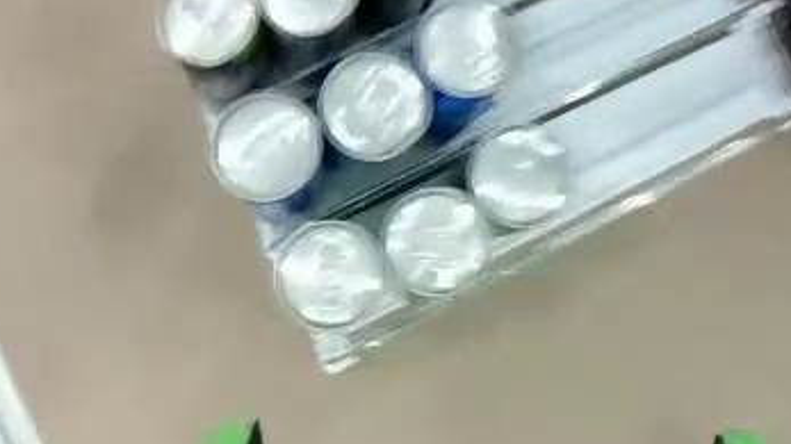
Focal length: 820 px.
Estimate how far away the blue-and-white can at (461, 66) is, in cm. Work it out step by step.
Real size ≈ 4.6 cm
Endpoints: (421, 72), (514, 60)
Size in pixels = √((514 - 421)² + (72 - 60)²) = 94 px
Depth = focal length · real size / size in pixels = 820 · 4.6 / 94 = 40.1 cm
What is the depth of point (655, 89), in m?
0.552
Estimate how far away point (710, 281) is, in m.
0.555
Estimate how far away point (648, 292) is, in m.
0.548
